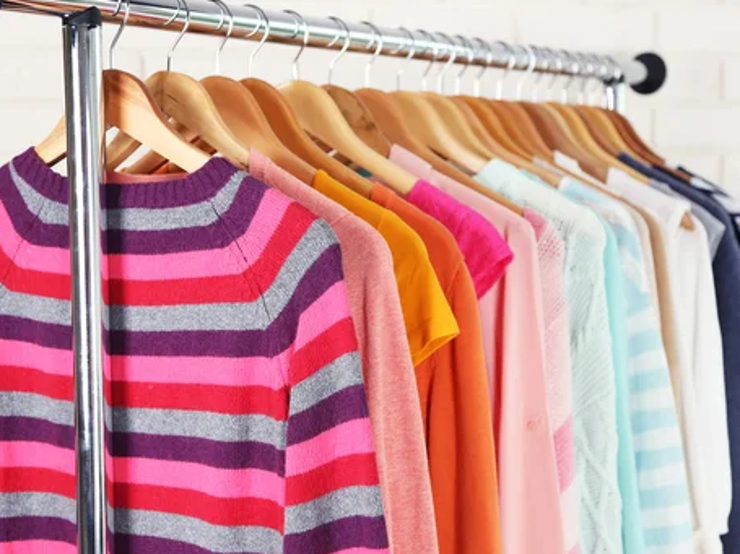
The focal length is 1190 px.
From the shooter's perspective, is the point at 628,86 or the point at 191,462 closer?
the point at 191,462

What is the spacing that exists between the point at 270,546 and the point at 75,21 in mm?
465

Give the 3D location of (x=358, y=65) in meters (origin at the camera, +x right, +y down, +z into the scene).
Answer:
(-0.02, -0.36, 2.02)

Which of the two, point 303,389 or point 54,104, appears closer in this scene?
point 303,389

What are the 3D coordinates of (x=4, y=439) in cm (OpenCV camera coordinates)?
(-34, 15, 111)

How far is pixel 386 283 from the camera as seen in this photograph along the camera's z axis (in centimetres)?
100

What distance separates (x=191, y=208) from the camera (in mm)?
1017

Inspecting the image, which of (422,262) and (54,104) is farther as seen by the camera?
(54,104)

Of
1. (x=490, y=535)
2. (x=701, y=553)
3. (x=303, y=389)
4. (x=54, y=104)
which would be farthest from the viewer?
(x=54, y=104)

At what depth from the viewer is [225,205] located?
100 cm

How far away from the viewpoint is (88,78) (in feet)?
3.09

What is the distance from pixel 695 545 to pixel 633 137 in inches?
24.9

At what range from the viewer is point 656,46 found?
215 centimetres

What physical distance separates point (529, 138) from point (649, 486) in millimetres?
499

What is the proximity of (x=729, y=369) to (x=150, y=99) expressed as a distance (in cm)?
90

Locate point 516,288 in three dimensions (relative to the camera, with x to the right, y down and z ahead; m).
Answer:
(0.15, 0.01, 1.22)

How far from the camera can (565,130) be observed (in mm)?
1660

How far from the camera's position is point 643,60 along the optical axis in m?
2.00

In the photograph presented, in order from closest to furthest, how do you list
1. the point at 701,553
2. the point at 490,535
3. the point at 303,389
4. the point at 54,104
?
the point at 303,389 → the point at 490,535 → the point at 701,553 → the point at 54,104

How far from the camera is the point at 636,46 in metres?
2.14

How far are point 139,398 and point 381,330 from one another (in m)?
0.23

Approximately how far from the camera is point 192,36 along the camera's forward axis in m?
2.01

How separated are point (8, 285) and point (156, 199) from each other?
0.18m
